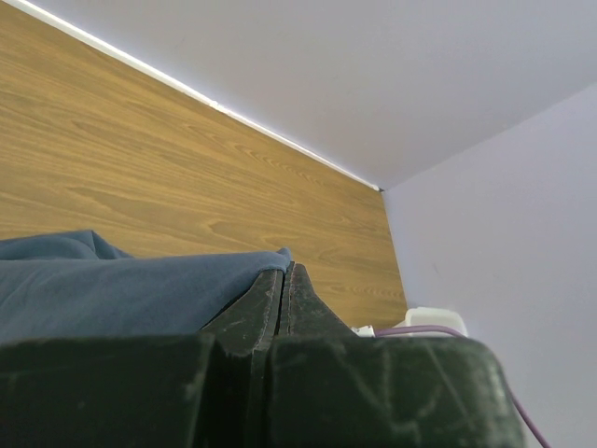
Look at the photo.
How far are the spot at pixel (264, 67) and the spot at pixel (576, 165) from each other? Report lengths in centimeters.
They're about 64.7 cm apart.
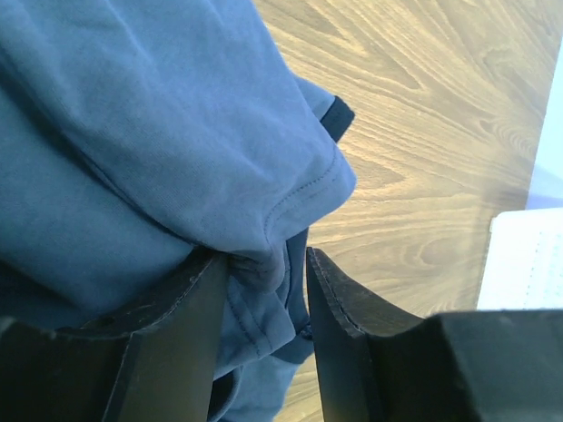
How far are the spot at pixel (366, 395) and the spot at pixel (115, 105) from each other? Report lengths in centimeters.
They're about 8.2 cm apart.
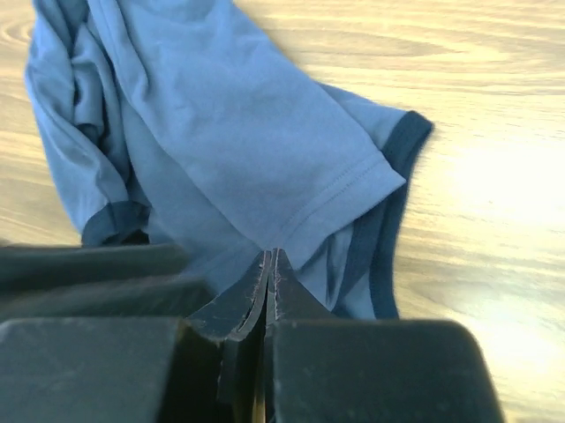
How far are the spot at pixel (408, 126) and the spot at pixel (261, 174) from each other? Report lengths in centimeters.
They're about 8.6 cm apart.
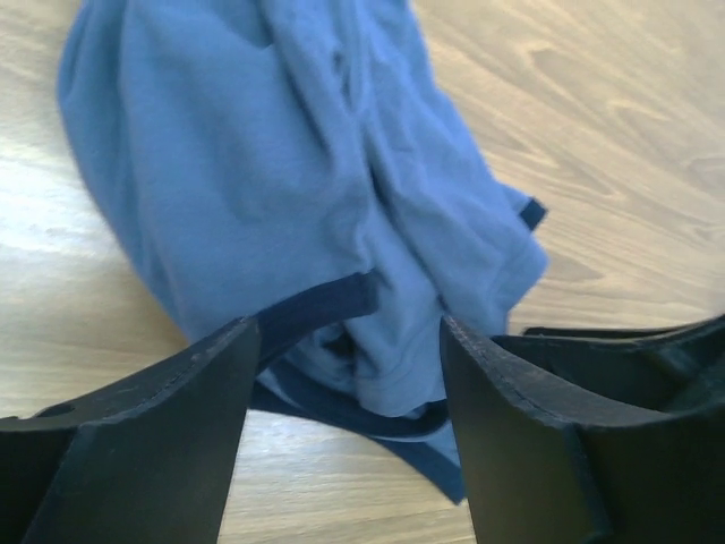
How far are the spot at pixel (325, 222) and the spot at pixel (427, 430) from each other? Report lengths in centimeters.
They're about 14.4 cm apart.
